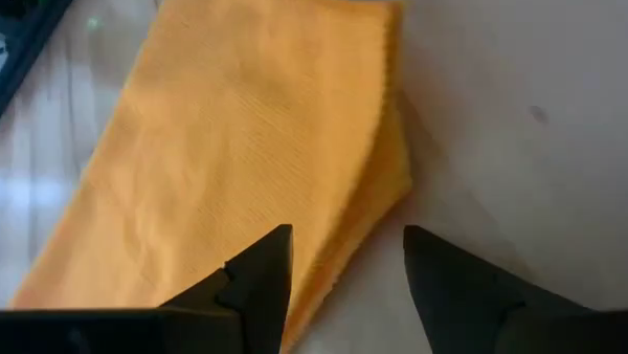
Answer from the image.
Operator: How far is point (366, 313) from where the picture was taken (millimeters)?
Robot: 111 millimeters from the camera.
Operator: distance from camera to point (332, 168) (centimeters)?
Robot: Point (332, 168) sits about 12.6 centimeters away.
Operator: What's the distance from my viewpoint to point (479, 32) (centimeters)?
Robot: I'd estimate 10.5 centimeters.
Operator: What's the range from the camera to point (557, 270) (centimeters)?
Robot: Approximately 8.4 centimeters.
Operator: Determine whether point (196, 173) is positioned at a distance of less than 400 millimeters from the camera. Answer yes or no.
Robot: yes
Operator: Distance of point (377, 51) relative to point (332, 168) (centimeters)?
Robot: About 4.4 centimeters apart.
